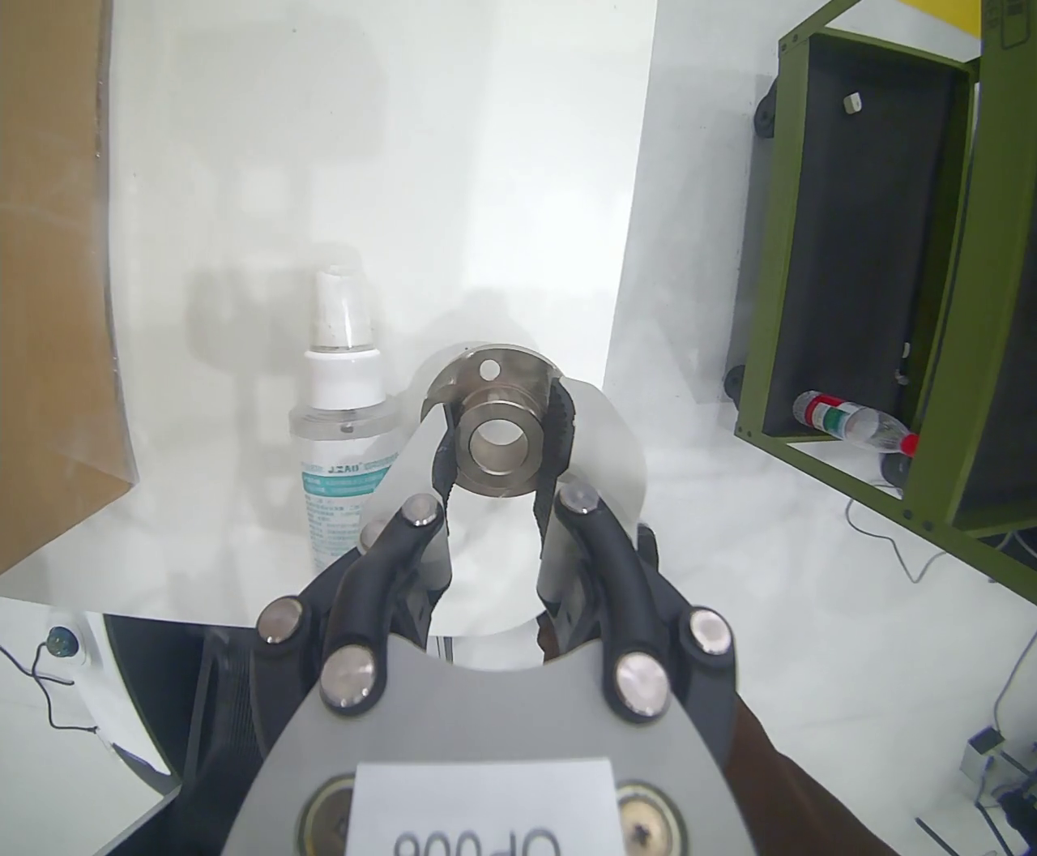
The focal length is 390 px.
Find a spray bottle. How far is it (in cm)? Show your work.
Position in the image: (347, 432)
Edge pixels: (289, 425), (397, 406)
Apparent size = √((397 − 289)² + (425 − 406)²) = 110 px
Real size ≈ 3.8 cm
Depth = focal length × real size ÷ apparent size = 390 × 3.8 ÷ 110 = 13.5 cm
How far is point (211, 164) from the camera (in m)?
0.132
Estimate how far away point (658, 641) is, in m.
0.063
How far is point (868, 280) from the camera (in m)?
0.644
